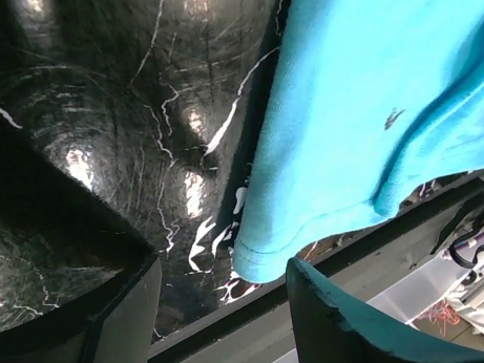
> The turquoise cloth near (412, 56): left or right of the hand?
right
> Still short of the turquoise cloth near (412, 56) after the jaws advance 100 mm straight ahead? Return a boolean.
false
